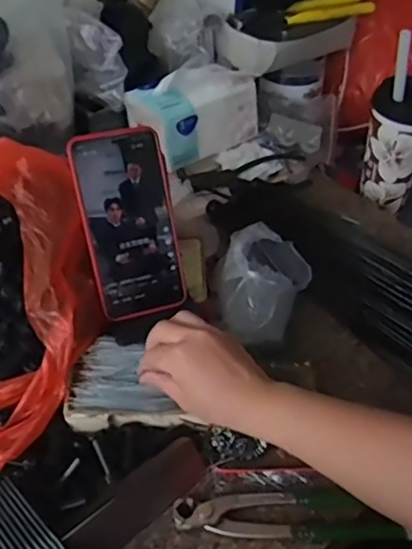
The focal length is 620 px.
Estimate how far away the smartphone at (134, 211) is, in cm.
54.6
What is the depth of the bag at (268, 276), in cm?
61.9
